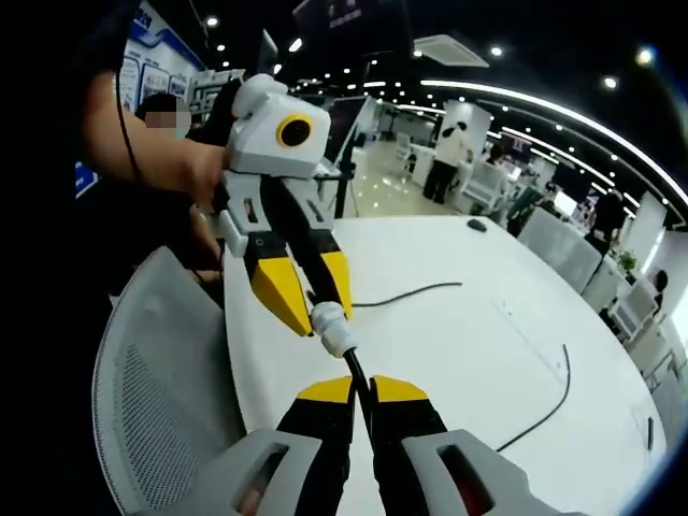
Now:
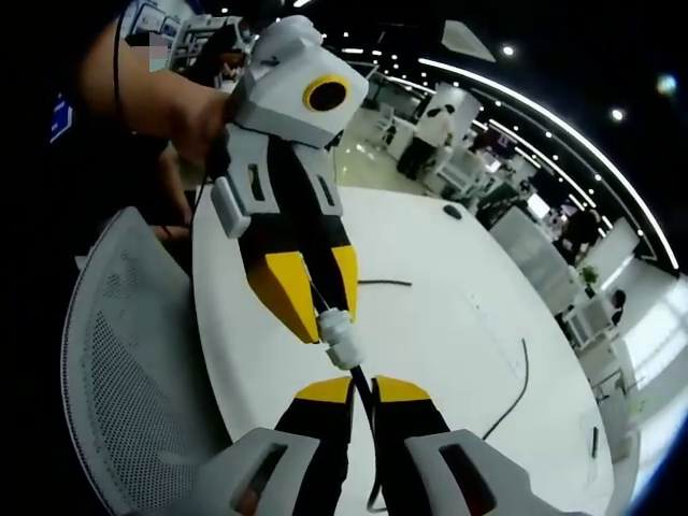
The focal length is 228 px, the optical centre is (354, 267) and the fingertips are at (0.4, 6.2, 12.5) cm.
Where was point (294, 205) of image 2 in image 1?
[284, 224]
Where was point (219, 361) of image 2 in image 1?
[250, 385]
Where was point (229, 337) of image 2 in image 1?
[259, 361]
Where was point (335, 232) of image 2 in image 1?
[325, 242]
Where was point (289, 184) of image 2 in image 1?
[280, 209]
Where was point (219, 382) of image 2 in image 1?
[247, 401]
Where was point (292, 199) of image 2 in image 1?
[283, 219]
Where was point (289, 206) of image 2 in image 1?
[280, 225]
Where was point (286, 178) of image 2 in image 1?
[277, 205]
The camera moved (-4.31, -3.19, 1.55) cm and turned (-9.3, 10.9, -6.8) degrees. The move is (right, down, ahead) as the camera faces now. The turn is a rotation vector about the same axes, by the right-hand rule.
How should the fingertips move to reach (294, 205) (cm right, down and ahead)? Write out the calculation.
Same point in image 1: (284, 224)
Lens distortion: small
Without the rotation = (284, 224) rotated by (9.3, -10.9, 6.8) degrees = (237, 167)
Disparity in x = 237 - 294 = -57 px
Pixels from centre = 237 - 354 = -117 px
Depth = (focal length * move right - pixels from centre * move ahead) / disparity = (228 * (-4.31) - (-117) * 1.55) / (-57) = (-982.68 - (-181.35)) / (-57) = -801.33 / (-57) = 14.1 cm
Right of the camera: about -3.9 cm
Down from the camera: about -4.0 cm
From the fingertips = (right, down, depth) - fingertips = (-3.9, -4.0, 14.1) - (0.4, 6.2, 12.5) = (-4.3, -10.2, 1.6) cm
Would closing now pinch that exact spot? no
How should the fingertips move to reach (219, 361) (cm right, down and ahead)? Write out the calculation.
Same point in image 1: (250, 385)
Lens distortion: too large to triangulate
Estimated depth: about 24.0 cm
Right of the camera: about -17.4 cm
Down from the camera: about 12.2 cm
From the fingertips = (right, down, depth) - fingertips = (-17.4, 12.2, 24.0) - (0.4, 6.2, 12.5) = (-17.8, 6.0, 11.5) cm
Would closing now pinch that exact spot? no
